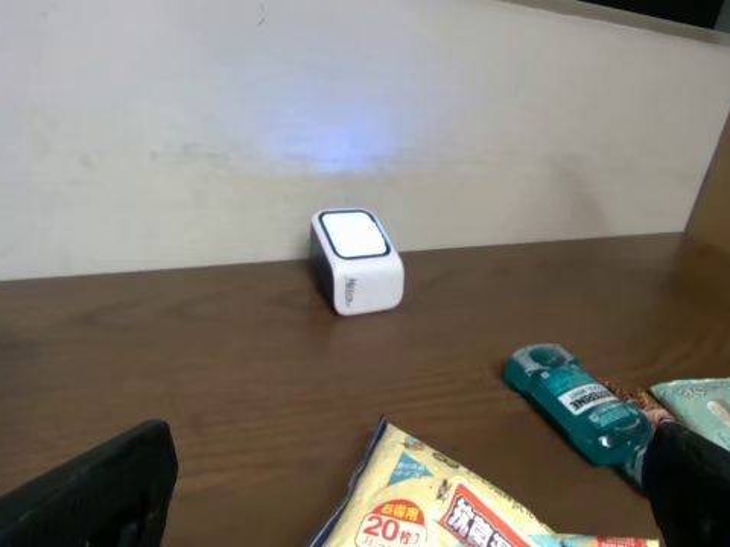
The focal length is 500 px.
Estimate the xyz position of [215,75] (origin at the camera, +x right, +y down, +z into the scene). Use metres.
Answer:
(-0.164, -0.219, 0.558)

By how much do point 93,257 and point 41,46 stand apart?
22.4 centimetres

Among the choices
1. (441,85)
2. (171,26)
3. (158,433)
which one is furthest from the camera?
(441,85)

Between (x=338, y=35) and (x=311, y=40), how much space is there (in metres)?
0.033

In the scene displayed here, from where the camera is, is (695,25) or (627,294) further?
(695,25)

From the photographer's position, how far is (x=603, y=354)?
55.5 centimetres

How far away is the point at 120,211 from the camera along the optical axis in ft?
1.924

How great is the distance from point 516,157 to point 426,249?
202 millimetres

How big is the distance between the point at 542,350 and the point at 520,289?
0.703 ft

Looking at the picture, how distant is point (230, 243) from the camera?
25.61 inches

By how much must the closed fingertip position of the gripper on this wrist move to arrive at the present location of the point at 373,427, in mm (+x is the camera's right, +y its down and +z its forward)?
(1, 98, 327)

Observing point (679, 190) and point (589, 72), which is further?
point (679, 190)

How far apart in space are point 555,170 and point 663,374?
39.4 centimetres

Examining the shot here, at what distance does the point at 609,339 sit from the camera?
584 mm

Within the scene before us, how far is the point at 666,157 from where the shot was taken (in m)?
0.886

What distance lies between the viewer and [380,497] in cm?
29.5

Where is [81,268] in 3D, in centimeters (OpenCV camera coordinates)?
(-32.7, -0.6, 59.8)

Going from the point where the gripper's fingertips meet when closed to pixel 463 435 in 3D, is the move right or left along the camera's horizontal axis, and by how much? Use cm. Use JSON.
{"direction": "right", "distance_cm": 7.8}

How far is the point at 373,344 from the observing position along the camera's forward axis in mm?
533

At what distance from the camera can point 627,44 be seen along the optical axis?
0.740m

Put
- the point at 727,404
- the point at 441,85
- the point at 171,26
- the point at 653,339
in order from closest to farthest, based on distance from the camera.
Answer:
the point at 727,404 → the point at 171,26 → the point at 653,339 → the point at 441,85

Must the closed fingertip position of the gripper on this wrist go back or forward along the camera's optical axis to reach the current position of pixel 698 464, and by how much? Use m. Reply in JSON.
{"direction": "back", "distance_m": 0.023}

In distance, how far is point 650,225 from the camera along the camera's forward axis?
0.957 meters

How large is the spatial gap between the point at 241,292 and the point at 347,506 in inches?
13.97

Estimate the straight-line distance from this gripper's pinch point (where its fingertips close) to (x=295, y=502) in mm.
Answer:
292

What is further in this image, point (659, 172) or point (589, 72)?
point (659, 172)

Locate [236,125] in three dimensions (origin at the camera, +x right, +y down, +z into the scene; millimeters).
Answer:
(-148, -173, 589)
